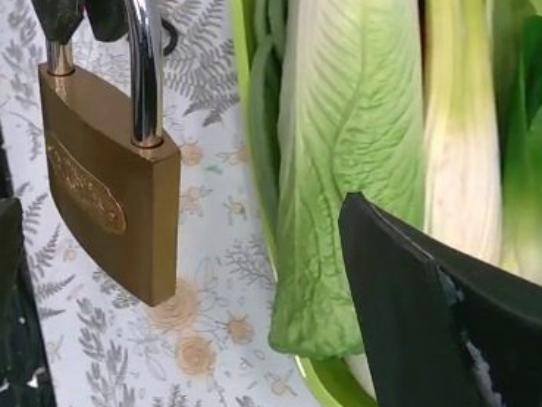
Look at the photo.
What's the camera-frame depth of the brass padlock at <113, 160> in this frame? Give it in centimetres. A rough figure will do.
15 cm

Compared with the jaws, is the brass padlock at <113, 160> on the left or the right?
left

